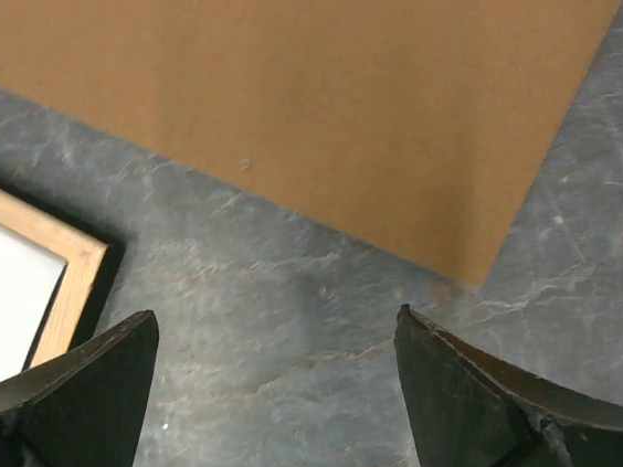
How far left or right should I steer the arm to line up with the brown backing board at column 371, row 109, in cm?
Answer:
Something like 4.1cm to the right.
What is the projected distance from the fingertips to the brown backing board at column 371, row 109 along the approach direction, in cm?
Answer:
10.1cm along the approach axis.
